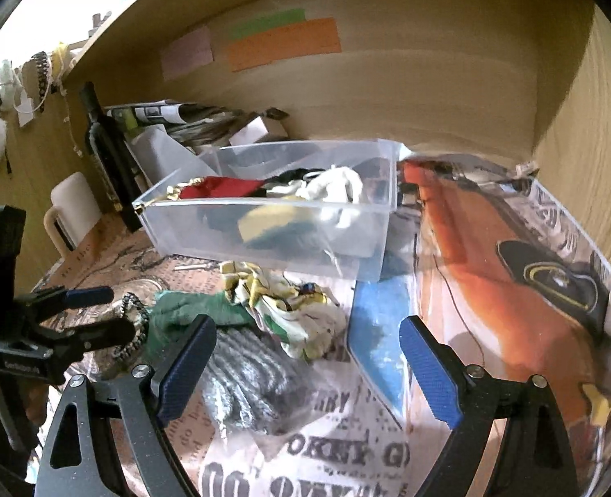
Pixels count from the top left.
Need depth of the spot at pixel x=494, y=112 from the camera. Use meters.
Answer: approx. 0.263m
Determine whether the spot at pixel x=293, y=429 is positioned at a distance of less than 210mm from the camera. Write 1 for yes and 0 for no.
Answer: 1
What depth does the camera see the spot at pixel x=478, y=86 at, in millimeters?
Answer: approx. 251mm
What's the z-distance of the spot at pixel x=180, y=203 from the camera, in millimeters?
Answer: approx. 207mm
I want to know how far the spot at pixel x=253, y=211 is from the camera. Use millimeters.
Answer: approx. 191mm
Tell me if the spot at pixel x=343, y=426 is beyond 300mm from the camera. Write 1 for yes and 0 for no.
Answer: 0
